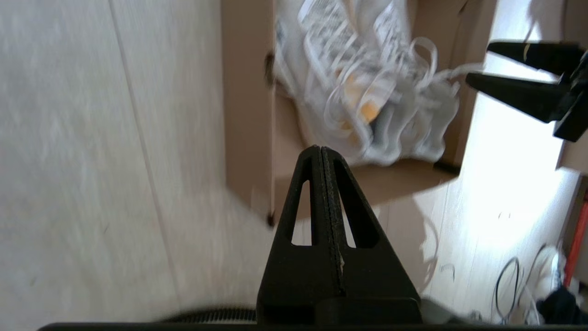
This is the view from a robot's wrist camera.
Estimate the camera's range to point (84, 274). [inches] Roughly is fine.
13 inches
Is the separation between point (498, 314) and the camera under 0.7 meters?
no
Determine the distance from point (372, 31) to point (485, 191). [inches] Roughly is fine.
22 inches
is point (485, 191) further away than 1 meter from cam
no
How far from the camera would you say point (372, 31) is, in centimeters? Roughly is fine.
37 centimeters
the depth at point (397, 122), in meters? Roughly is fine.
0.36 meters
